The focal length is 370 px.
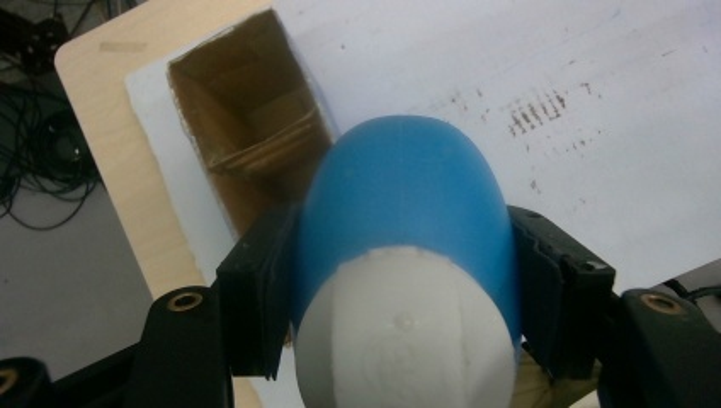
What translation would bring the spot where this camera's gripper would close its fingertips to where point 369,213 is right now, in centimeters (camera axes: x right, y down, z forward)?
(-0.9, -0.5, -3.8)

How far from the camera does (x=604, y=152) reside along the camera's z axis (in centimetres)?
42.4

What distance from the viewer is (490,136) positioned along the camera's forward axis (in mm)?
434

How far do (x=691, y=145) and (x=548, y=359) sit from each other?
49.3 cm

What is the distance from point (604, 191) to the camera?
42.3 centimetres

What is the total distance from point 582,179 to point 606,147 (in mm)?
46

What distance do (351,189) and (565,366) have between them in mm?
58

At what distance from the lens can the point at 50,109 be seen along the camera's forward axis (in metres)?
1.106

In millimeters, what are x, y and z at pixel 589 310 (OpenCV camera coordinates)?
(45, 21, 71)

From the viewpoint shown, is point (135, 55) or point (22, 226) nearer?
point (135, 55)

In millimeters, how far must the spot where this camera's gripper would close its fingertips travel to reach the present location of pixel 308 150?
272

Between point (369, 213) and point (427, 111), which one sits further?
point (427, 111)

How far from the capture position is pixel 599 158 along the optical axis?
424 mm

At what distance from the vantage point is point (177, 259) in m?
0.476

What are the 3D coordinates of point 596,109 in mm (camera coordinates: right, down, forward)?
(276, -109, 426)

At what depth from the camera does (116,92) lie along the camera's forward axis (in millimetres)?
487

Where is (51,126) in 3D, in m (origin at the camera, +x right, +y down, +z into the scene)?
(-0.931, -0.233, 1.106)

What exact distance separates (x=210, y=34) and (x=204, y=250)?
0.278 meters

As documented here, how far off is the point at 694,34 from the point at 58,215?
1570 millimetres

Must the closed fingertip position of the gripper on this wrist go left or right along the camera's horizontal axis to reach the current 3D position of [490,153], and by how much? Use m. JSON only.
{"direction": "right", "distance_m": 0.144}

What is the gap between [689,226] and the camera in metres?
0.417

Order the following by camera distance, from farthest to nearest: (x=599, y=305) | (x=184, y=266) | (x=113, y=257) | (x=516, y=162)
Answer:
(x=113, y=257), (x=184, y=266), (x=516, y=162), (x=599, y=305)

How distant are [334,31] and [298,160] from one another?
0.587 ft

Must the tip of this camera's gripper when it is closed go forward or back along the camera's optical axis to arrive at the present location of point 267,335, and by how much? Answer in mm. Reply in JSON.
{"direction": "back", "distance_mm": 38}

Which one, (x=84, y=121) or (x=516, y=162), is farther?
(x=84, y=121)

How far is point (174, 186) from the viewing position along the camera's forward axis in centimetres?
46.7

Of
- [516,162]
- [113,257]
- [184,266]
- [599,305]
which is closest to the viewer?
[599,305]
